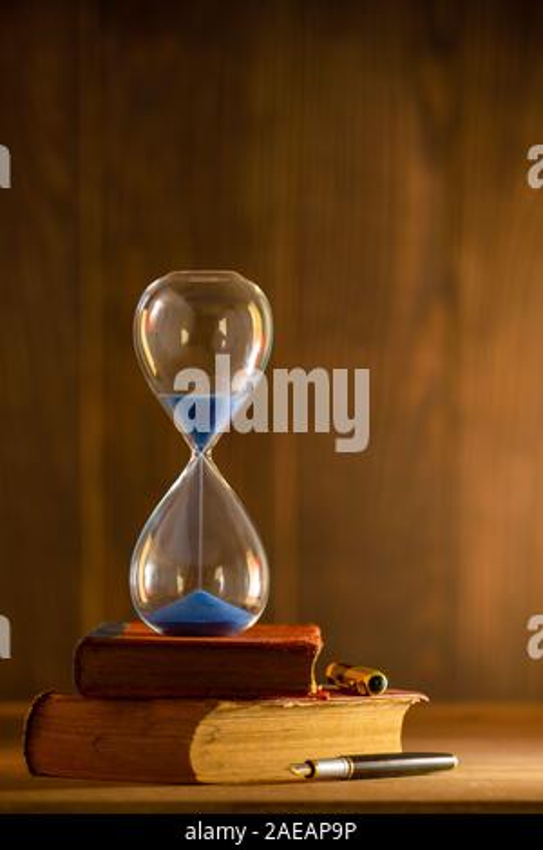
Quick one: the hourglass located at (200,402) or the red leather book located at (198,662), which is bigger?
In actual size, the bigger of the red leather book located at (198,662) and the hourglass located at (200,402) is the hourglass.
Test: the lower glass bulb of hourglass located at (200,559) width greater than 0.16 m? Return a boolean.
False
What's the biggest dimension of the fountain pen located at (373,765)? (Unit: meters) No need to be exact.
The estimate for the length of the fountain pen located at (373,765) is 0.1 m.
